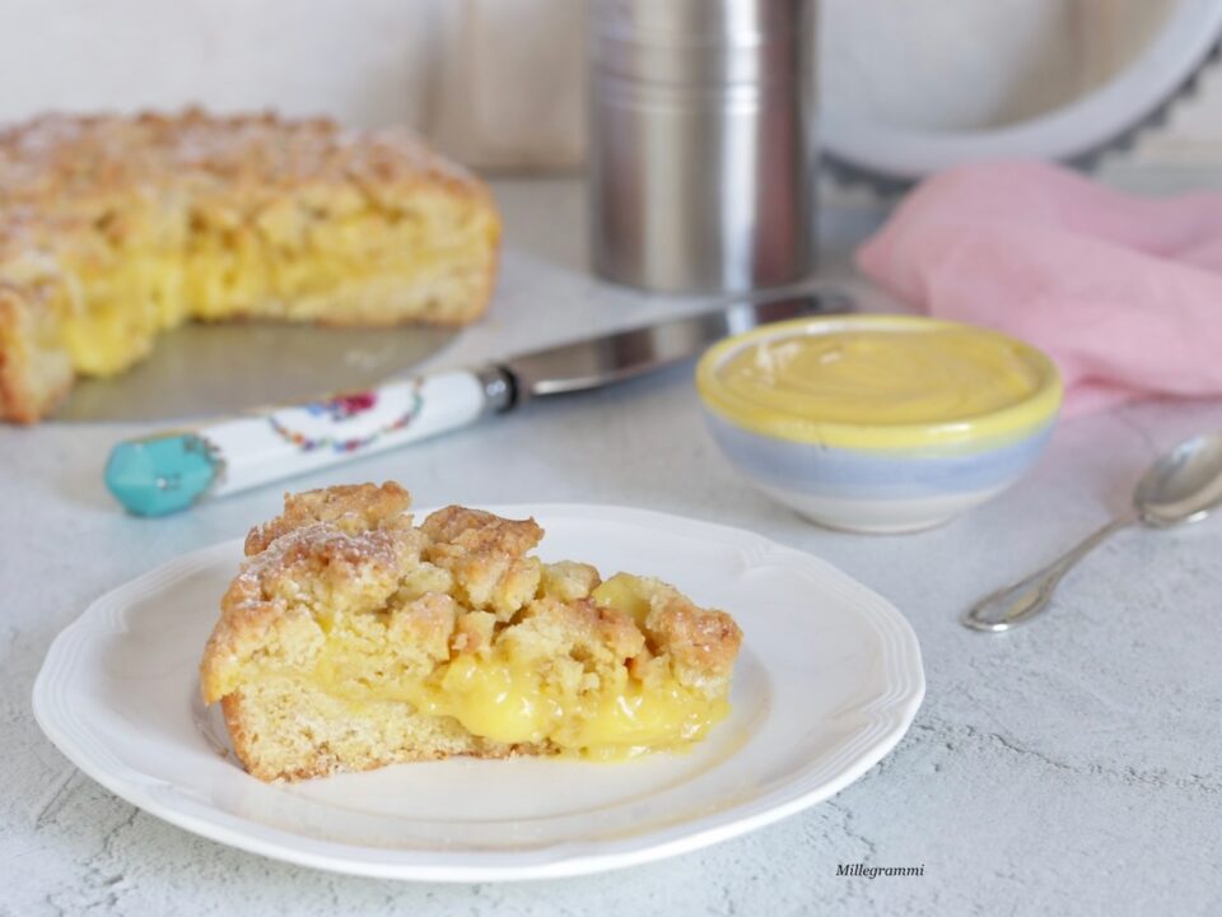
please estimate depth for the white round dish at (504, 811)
60 cm
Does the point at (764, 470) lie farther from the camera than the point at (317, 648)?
yep
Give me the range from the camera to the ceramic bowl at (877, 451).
72 cm
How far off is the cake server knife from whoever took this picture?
81 cm
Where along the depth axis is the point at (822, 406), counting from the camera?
74 cm
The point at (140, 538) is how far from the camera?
76 cm
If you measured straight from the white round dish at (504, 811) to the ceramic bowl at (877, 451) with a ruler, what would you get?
18 cm
